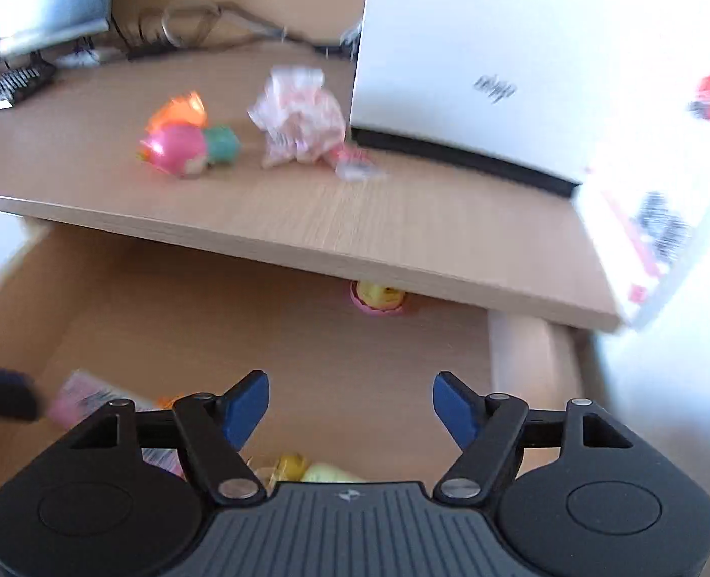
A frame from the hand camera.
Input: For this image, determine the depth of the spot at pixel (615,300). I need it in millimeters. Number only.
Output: 180
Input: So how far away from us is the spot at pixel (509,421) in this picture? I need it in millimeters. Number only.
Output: 78
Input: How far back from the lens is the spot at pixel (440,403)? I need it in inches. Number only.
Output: 4.4
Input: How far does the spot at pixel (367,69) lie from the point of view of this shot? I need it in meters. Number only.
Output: 0.224
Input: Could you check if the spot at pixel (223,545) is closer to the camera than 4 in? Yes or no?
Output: Yes.
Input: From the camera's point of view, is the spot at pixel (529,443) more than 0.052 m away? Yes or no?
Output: Yes.
